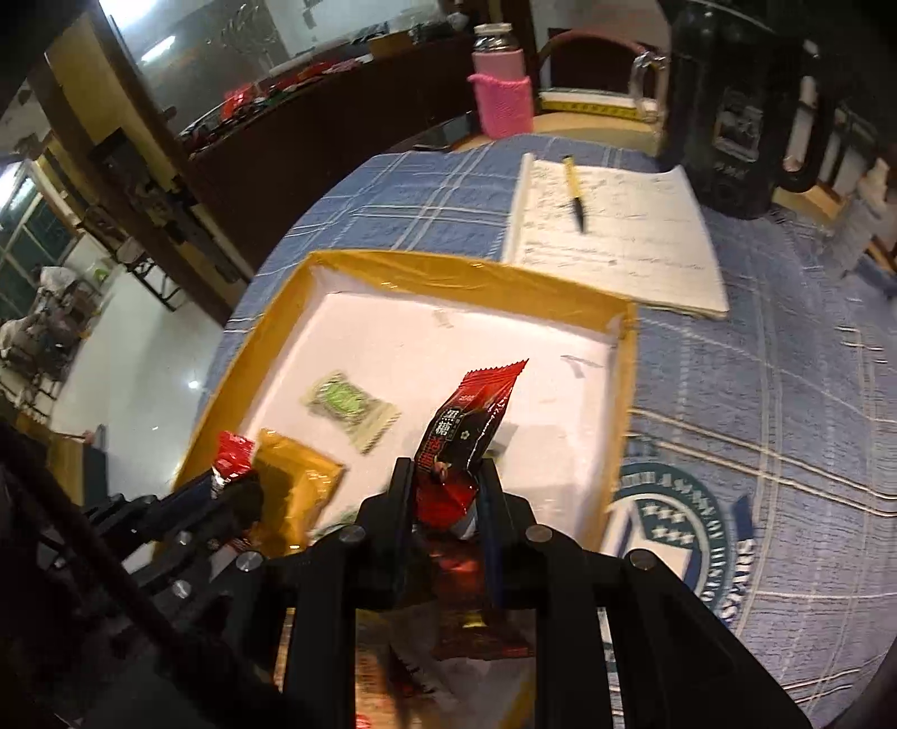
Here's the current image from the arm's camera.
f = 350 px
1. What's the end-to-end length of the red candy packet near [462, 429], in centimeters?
6.0 centimeters
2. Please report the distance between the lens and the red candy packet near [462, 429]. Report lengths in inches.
4.5 inches
